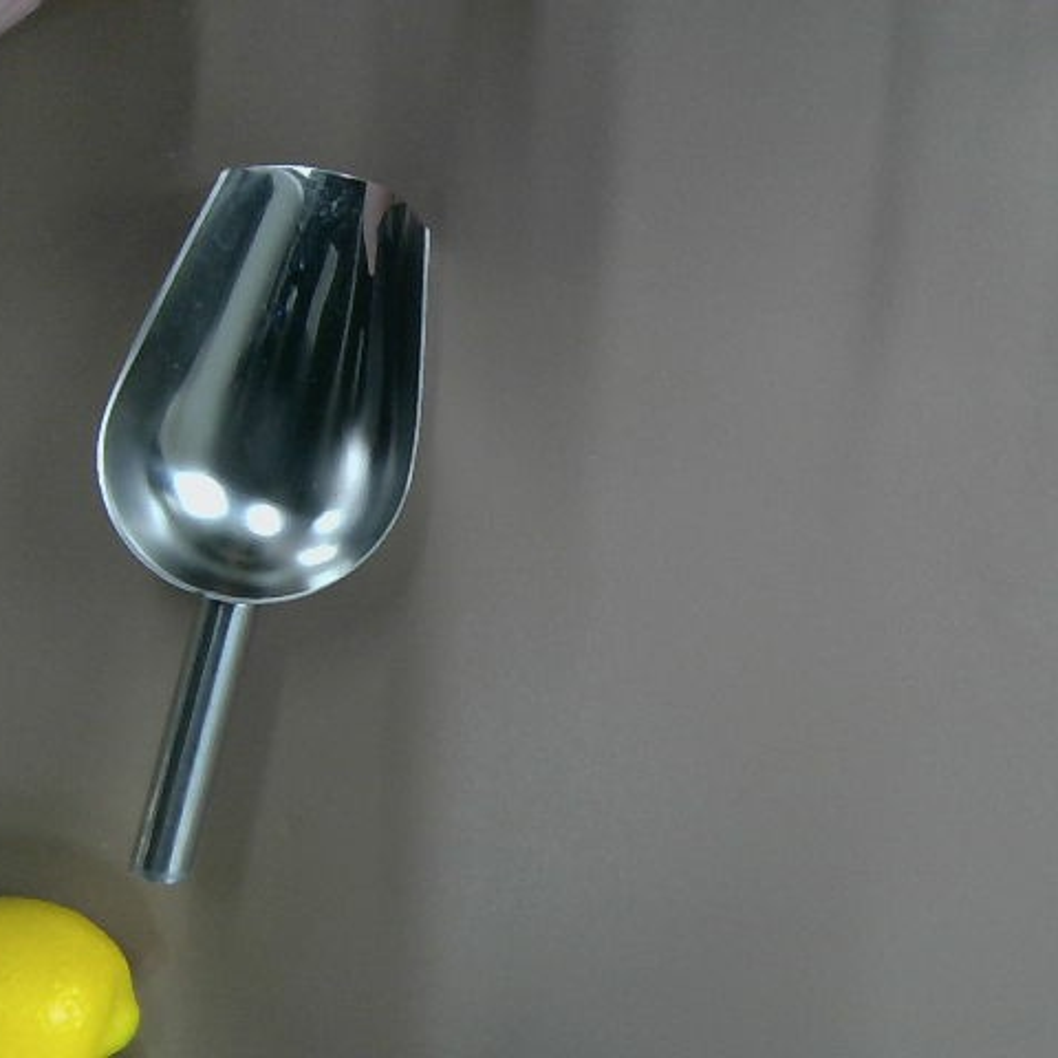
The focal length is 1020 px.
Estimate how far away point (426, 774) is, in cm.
38.6
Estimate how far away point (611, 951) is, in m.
0.40
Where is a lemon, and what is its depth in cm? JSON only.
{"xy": [47, 975], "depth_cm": 34.5}
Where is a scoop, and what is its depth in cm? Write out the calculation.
Pixel: (258, 435)
Edges: (97, 457), (348, 570)
Size in pixels = √((348 - 97)² + (570 - 457)²) = 275 px
True size ≈ 8.4 cm
Distance from the camera = focal length × true size / size in pixels = 1020 × 8.4 / 275 = 31.2 cm
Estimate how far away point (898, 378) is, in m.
0.38
